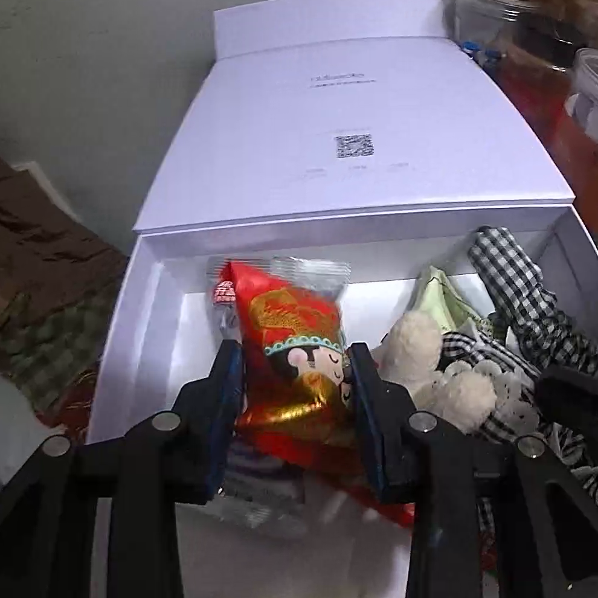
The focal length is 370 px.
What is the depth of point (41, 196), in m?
0.56
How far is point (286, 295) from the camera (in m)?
0.11
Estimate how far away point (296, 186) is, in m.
0.17
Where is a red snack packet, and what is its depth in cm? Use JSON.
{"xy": [296, 417], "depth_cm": 8.8}
